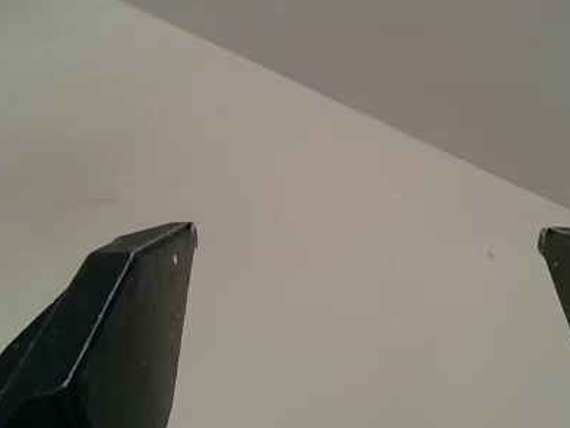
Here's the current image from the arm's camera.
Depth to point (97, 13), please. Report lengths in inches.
I'd say 14.1 in.
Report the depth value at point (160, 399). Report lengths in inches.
Approximately 3.3 in.
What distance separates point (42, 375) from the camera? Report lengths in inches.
Point (42, 375) sits about 2.4 in away.
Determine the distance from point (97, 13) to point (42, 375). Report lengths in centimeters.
I'd say 34.0 cm.
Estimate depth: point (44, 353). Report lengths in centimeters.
Point (44, 353) sits about 6.4 cm away.
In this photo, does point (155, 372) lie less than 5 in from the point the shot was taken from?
Yes.
